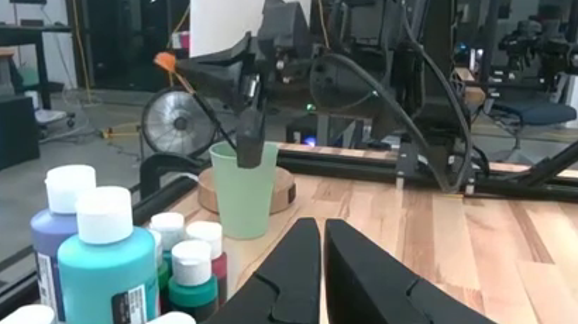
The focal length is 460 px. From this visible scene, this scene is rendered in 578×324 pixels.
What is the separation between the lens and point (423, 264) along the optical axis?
49.3 centimetres

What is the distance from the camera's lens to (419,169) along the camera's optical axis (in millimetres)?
753

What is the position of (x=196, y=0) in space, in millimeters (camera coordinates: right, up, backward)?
(-115, 202, -568)

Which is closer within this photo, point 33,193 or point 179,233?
point 179,233

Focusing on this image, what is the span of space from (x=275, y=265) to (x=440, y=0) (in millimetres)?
548

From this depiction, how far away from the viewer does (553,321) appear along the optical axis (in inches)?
15.65

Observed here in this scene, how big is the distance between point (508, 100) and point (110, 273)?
2.762m

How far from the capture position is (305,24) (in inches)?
16.29

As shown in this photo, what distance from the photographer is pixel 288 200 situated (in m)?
0.643

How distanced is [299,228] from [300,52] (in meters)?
0.325

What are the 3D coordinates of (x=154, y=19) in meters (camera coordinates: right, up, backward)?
(-1.393, 1.481, -4.705)

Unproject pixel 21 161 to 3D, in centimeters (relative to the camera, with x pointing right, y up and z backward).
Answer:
(-200.1, 0.6, -340.3)

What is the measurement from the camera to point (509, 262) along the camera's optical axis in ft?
1.643

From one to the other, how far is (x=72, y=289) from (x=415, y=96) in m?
0.371

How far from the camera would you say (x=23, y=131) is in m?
3.376

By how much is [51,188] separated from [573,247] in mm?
556

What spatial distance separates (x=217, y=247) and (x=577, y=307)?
0.337 m

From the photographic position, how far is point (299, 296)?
6.7cm

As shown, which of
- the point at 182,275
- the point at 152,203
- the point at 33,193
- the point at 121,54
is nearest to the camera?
the point at 182,275

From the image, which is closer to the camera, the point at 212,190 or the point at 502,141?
the point at 212,190

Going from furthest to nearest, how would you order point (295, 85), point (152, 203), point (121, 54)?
point (121, 54)
point (152, 203)
point (295, 85)

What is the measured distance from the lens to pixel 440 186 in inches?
27.11

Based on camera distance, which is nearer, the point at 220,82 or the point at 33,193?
the point at 220,82
